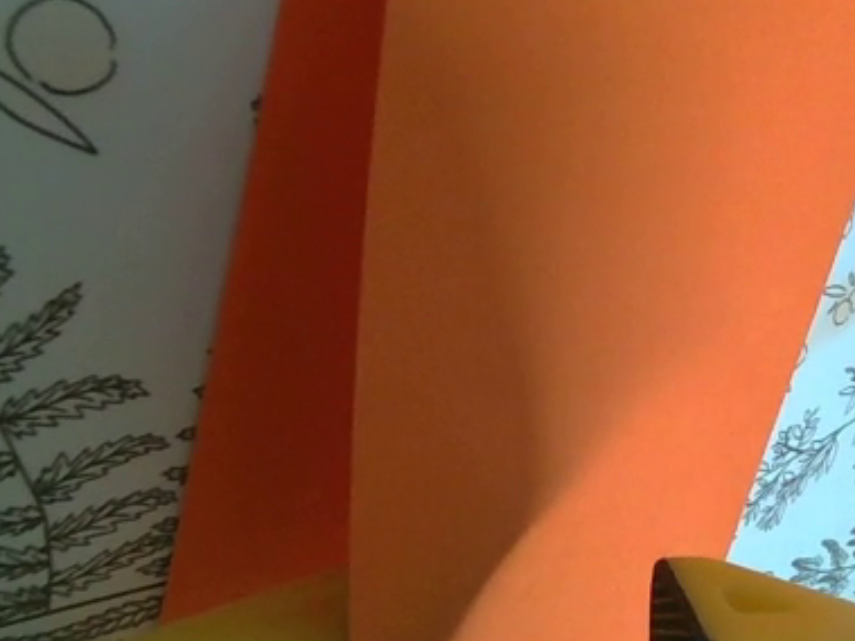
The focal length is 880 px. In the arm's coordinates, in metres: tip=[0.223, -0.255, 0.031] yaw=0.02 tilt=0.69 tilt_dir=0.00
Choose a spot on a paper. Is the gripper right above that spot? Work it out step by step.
Paper: at (601, 138)
Spot straight below the gripper: (477, 544)
Offset right in the image ≈ 0.022 m
Offset up in the image ≈ 0.043 m
Image right, in the arm's axes = (cos(yaw), sin(yaw)) = (cos(0.02), sin(0.02)) = (1.000, 0.020)
Image up, in the arm's axes = (-sin(yaw), cos(yaw)) = (-0.020, 1.000)
Move = offset right × image right + offset up × image up = 0.022 × (1.000, 0.020) + 0.043 × (-0.020, 1.000) = (0.021, 0.043) m
Target = tip + move = (0.223, -0.255) + (0.021, 0.043) = (0.244, -0.212) m
Length of the move = √(0.021² + 0.043²) = 0.048 m
Lined up (within 0.02 m)? 0.048 ≥ 0.02, so no
